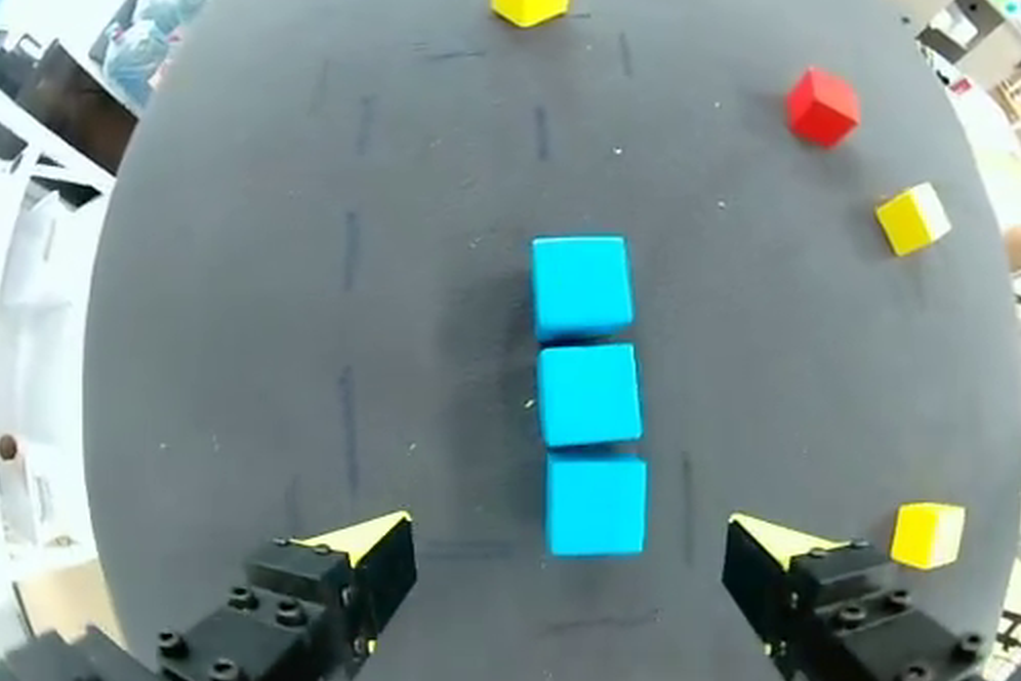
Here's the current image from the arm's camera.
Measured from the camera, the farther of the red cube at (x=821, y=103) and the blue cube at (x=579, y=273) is the red cube.
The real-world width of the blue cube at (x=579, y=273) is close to 3.1 cm.
